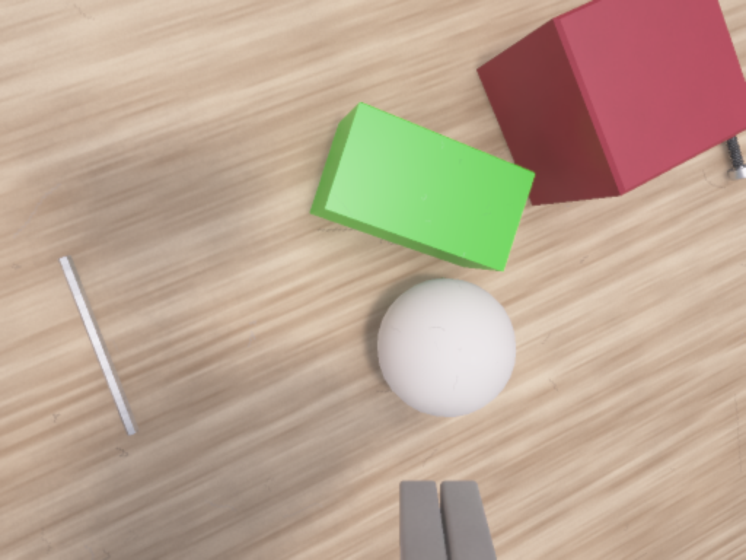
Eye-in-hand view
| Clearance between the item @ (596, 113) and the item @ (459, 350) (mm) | 44 |
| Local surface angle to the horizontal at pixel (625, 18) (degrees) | 0 |
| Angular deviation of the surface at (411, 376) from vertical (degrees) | 38 |
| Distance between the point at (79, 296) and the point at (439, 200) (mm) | 123 |
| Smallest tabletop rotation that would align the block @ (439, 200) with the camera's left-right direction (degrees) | 19 |
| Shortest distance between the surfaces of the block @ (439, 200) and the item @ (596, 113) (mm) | 12 |
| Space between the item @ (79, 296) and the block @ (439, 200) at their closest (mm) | 80 |
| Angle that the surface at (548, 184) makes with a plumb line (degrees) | 0 |
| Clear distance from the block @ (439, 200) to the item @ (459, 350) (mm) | 7 |
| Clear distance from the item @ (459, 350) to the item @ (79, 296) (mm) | 86 |
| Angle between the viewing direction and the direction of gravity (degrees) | 15 |
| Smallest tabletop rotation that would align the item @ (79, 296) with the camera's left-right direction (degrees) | 72 |
